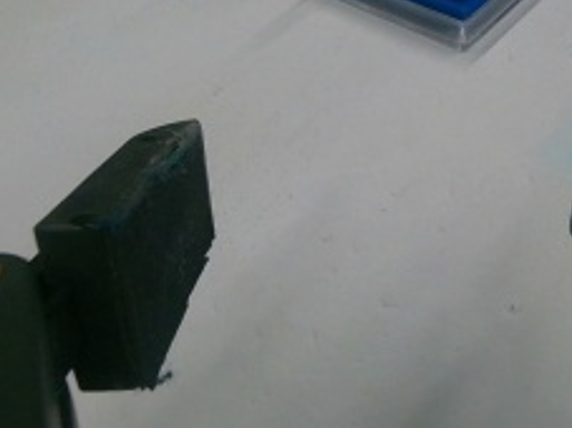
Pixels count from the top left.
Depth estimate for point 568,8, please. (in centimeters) About 21.2 cm.
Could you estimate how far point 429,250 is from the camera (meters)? Estimated at 0.166 m.
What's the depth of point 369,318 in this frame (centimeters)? 15.9 cm, roughly.
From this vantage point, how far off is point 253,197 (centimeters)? 19.7 cm.
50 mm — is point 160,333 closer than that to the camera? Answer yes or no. no
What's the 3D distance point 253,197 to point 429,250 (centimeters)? ~6.6 cm
